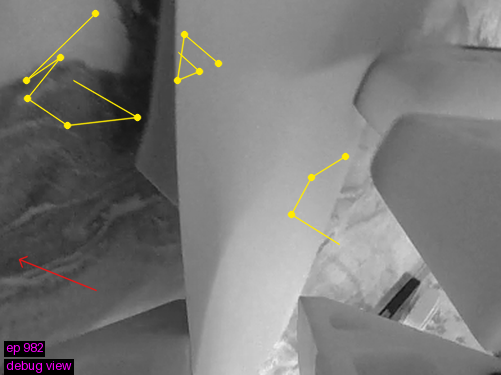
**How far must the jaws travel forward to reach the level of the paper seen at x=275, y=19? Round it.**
~0.02 m

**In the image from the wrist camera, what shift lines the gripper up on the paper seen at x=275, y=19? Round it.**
Right: 0.00 m, then up: 0.05 m

